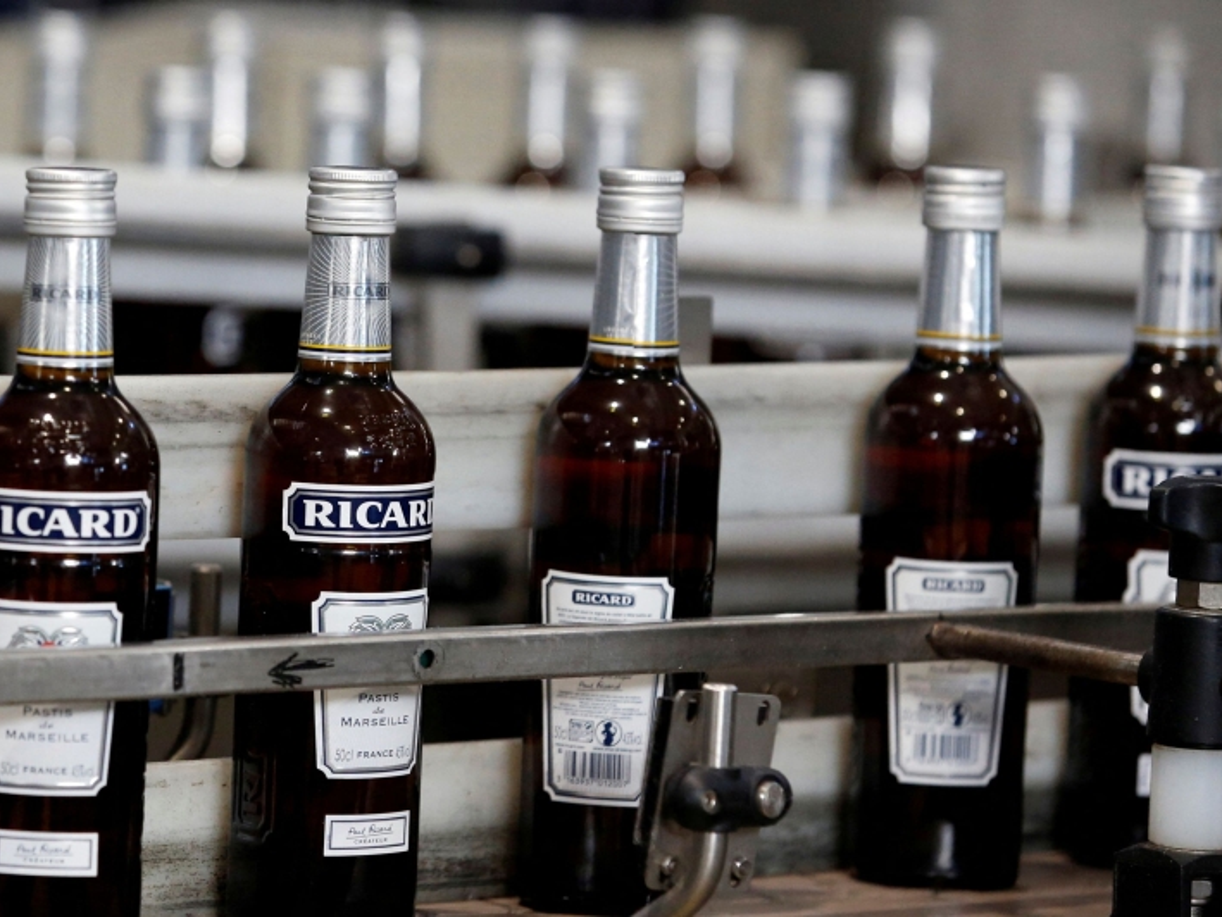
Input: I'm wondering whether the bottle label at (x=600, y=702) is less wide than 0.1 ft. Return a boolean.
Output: false
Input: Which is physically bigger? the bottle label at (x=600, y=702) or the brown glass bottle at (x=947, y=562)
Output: brown glass bottle
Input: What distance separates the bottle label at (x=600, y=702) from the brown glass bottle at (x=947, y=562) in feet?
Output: 0.5
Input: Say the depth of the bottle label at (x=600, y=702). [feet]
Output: 4.4
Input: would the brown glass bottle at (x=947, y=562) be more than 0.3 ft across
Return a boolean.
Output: false
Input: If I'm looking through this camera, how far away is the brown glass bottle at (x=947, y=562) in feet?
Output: 4.5
